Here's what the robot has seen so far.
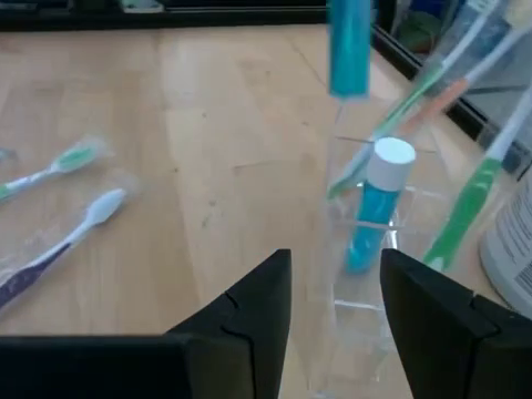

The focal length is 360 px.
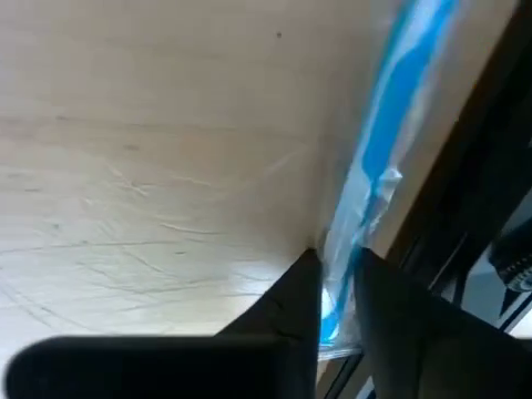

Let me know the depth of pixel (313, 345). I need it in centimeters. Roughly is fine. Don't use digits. seven centimetres
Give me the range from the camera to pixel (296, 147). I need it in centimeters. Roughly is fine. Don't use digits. eight centimetres
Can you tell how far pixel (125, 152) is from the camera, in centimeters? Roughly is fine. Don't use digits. seven centimetres
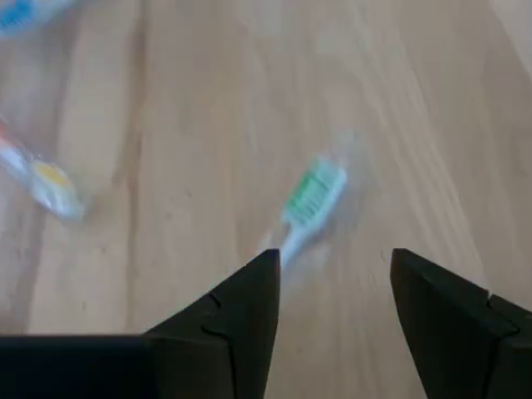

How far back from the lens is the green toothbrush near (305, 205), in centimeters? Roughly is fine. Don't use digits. fourteen centimetres
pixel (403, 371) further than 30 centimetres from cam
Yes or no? no
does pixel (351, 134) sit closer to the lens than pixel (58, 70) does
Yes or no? yes
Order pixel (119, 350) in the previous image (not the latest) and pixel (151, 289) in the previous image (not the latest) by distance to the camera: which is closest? pixel (119, 350) in the previous image (not the latest)
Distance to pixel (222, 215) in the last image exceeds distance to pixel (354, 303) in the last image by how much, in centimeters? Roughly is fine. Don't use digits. three centimetres
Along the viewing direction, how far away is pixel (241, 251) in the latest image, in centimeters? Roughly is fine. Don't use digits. fifteen centimetres
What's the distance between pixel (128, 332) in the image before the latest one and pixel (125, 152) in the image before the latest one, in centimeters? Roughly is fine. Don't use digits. five centimetres
